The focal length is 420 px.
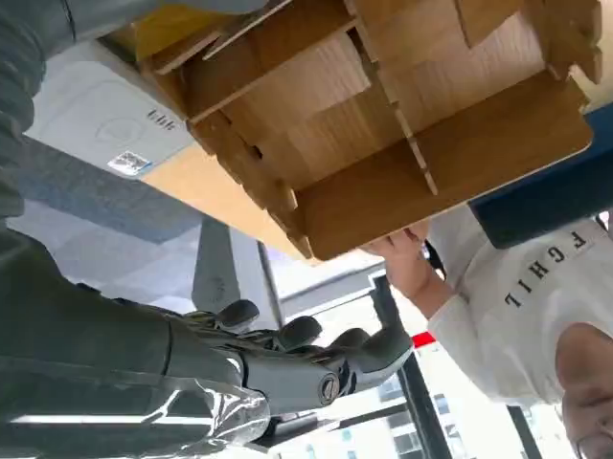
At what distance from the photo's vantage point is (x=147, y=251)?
213.5 centimetres

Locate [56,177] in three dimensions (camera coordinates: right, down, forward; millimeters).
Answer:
(-906, -189, 1480)

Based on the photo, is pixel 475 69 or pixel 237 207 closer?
pixel 475 69

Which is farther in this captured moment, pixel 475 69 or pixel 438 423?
pixel 438 423

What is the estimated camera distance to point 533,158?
25.6 cm

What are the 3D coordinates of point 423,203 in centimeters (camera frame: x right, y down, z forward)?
(7.8, -1.7, 27.6)

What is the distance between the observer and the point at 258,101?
255 millimetres

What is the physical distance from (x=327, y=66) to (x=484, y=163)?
4.72 inches

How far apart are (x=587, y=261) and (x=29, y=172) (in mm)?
1658

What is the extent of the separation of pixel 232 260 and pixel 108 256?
3.241ft

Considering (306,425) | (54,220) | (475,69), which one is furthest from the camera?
(54,220)

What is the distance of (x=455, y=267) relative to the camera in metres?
0.970

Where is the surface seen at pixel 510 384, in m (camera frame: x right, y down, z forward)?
(0.421, 0.321, 0.851)

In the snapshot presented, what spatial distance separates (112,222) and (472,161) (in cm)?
182.5

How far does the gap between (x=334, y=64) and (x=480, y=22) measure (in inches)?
3.28

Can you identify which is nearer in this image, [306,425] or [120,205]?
[306,425]

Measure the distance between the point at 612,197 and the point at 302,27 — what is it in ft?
1.403

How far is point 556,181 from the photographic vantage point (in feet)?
1.701

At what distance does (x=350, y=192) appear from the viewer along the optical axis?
0.996 feet

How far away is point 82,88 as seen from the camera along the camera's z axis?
0.799 ft

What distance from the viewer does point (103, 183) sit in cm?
157.9

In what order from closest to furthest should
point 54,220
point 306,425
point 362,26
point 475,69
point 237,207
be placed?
point 362,26 < point 475,69 < point 237,207 < point 306,425 < point 54,220

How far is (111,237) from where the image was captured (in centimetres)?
192.1
